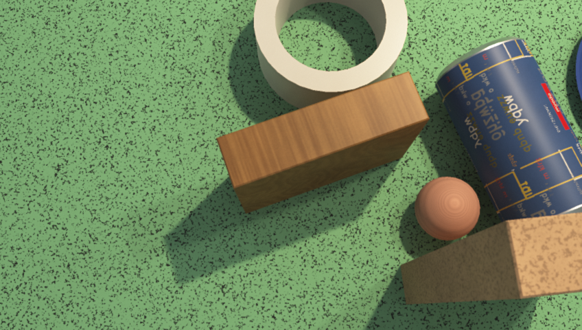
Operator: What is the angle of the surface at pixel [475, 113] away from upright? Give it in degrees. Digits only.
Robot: 37
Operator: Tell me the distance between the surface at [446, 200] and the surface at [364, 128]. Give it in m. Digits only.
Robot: 0.085
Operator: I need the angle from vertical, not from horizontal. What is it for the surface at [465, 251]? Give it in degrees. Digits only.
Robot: 0
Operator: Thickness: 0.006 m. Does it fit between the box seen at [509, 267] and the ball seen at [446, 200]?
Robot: yes
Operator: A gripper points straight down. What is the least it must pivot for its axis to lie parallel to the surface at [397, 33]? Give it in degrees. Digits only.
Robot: 90
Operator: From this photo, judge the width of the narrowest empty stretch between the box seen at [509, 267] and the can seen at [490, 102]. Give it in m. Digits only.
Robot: 0.007
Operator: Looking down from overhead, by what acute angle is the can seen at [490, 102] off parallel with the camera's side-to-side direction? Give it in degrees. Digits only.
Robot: 68
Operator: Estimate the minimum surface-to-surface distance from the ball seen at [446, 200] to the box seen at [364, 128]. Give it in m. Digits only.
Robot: 0.026
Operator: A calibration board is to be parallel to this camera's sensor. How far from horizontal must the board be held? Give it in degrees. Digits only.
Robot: 13
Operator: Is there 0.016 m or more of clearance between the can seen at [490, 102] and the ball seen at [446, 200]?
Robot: no
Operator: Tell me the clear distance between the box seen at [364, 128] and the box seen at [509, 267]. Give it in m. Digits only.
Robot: 0.071
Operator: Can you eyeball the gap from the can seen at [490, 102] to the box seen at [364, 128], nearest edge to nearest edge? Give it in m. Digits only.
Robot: 0.035
